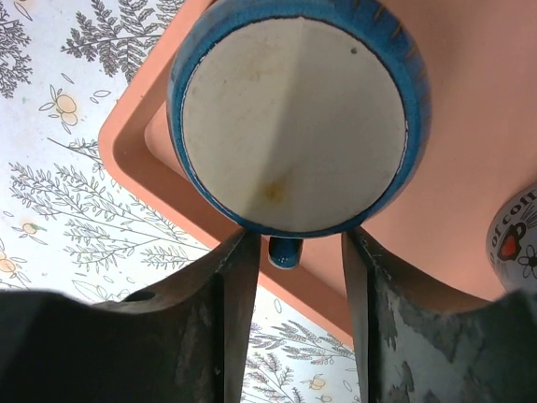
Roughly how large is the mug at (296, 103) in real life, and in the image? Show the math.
Real size ≈ 7.2 cm
Opposite edges: (205, 12), (391, 198)
Apparent size = √((391 - 205)² + (198 - 12)²) = 263 px
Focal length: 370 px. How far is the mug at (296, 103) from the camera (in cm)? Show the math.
Distance from the camera = focal length · real size / apparent size = 370 · 7.2 / 263 = 10.1 cm
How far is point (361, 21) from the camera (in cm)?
8.5
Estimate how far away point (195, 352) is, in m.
0.068
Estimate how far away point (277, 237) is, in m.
0.127
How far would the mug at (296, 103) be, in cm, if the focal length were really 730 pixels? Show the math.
Distance from the camera = focal length · real size / apparent size = 730 · 7.2 / 263 = 20.0 cm
